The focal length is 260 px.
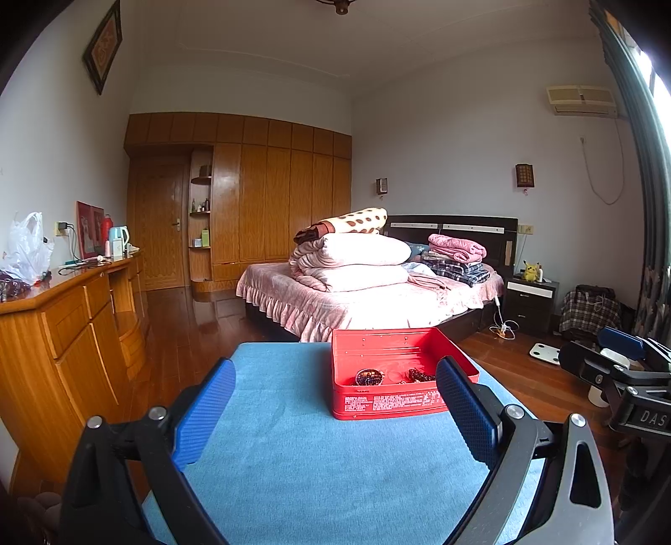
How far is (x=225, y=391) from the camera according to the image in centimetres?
9.7

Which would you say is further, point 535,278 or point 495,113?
point 495,113

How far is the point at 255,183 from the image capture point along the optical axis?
331.4 centimetres

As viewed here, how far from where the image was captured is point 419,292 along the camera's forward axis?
1.494 metres

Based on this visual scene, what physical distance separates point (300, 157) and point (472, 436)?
13.473 feet

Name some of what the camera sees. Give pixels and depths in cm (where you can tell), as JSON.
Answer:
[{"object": "red open tin box", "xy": [390, 398], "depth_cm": 36.2}, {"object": "blue-covered table", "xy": [294, 461], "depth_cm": 27.9}, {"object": "dark bead string", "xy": [422, 375]}, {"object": "coiled dark bead bracelet", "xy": [369, 377]}]

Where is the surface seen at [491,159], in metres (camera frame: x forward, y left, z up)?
(2.189, -1.697, 1.374)

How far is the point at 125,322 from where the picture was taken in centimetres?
126.8

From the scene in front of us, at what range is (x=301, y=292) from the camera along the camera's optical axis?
4.857ft

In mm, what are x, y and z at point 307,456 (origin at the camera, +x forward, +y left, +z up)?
(291, 38, -230)

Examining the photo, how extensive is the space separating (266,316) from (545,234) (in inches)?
106.82

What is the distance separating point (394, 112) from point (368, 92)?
0.879m

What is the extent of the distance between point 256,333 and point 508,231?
8.564ft

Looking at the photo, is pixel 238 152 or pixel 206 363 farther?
pixel 238 152

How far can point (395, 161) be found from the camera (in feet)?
10.921

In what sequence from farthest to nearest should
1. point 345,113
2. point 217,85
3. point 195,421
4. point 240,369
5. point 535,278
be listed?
point 345,113 > point 217,85 > point 535,278 > point 240,369 > point 195,421

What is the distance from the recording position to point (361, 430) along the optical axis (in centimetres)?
34.3

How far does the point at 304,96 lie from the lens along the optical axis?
11.014ft
